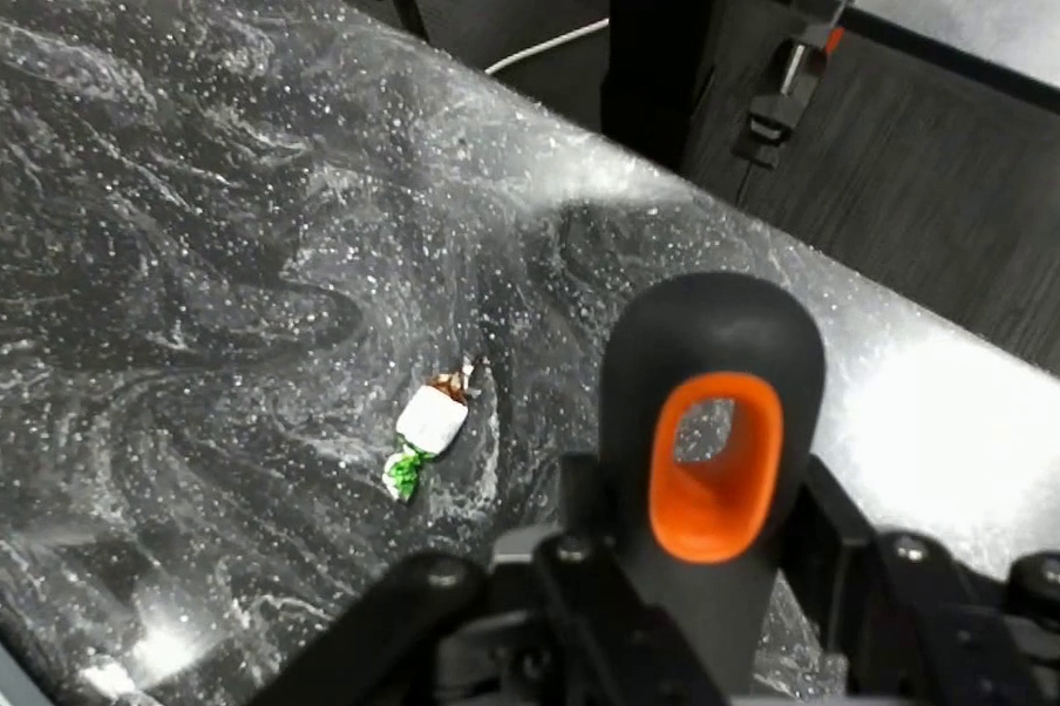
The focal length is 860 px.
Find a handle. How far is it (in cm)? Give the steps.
Location: (713, 333)
Endpoints: (600, 450), (795, 495)
Size in pixels = sqrt((795 - 600)^2 + (495 - 450)^2) = 200 px
Real size: about 3.5 cm
Distance from the camera = focal length * real size / size in pixels = 860 * 3.5 / 200 = 15.1 cm
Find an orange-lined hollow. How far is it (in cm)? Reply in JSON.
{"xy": [707, 494], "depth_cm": 15.7}
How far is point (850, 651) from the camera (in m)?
0.133
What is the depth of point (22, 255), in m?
0.356
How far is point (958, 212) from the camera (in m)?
1.173
